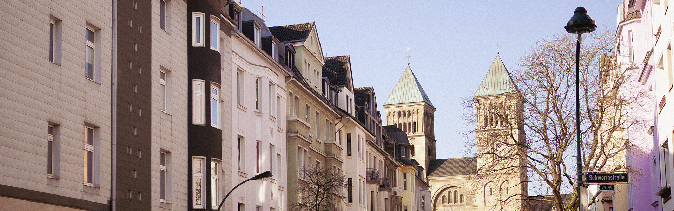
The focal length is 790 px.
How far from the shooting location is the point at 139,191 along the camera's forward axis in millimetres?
20656

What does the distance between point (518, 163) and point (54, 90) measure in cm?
1941

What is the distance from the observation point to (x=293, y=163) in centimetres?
3566

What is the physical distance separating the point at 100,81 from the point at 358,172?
30.7 metres

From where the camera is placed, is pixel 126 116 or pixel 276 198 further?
pixel 276 198

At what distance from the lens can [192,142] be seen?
24.3 meters

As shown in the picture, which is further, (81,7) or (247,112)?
(247,112)

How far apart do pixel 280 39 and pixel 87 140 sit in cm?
2289

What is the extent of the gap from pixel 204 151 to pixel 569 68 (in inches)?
534

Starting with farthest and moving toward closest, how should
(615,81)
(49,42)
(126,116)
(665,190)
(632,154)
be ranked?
(632,154)
(615,81)
(665,190)
(126,116)
(49,42)

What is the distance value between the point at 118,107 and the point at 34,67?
3.63 m

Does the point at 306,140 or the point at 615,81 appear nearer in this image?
the point at 615,81

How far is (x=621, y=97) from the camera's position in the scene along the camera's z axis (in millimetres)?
28922

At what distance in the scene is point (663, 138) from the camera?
2486cm

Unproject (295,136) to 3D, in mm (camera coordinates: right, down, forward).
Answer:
(-1847, 1375, 35594)

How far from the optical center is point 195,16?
25.3 metres

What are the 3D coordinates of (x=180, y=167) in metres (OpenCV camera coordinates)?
(-4.63, 1.84, 23.47)

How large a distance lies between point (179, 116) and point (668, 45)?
14326 millimetres

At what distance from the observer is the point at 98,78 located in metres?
19.2

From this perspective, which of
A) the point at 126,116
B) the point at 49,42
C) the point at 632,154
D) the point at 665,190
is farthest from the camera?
the point at 632,154

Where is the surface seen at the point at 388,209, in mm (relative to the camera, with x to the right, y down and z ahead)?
(3837, 7687, 58906)

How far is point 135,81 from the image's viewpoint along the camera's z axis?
20.9 meters

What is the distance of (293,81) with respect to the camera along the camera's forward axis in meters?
36.0
